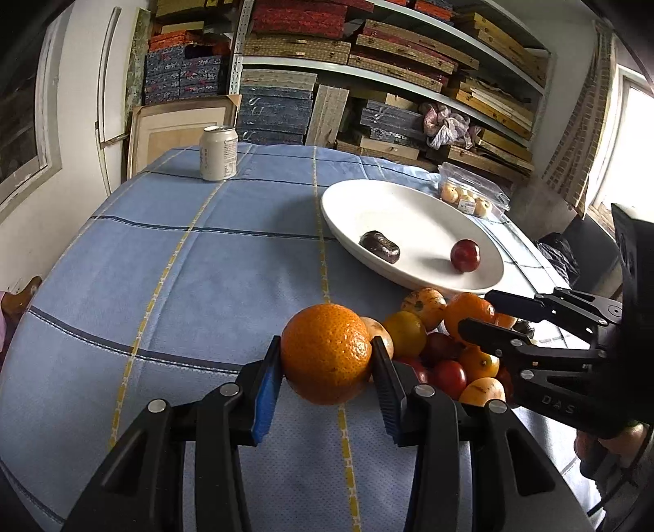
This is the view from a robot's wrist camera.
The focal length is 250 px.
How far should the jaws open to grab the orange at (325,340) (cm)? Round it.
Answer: 4
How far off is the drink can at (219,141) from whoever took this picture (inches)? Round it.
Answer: 13
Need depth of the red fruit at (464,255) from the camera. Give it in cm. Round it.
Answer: 27
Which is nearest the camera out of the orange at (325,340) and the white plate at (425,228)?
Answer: orange
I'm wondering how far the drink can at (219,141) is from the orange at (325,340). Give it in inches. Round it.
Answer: 14
